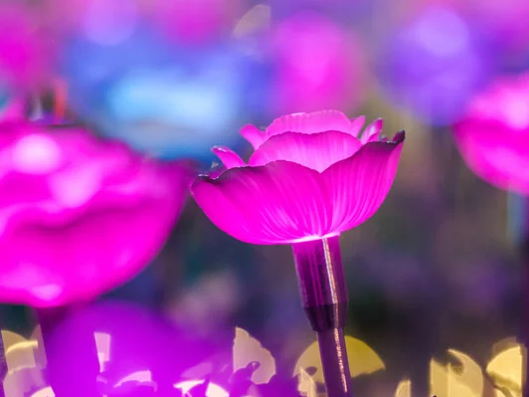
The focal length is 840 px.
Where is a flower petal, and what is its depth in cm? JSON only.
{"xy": [266, 203], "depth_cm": 34.1}
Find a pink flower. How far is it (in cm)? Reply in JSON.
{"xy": [301, 178], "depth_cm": 33.5}
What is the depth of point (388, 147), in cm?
33.7
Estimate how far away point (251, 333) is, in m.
0.500
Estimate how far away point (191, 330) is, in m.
0.483
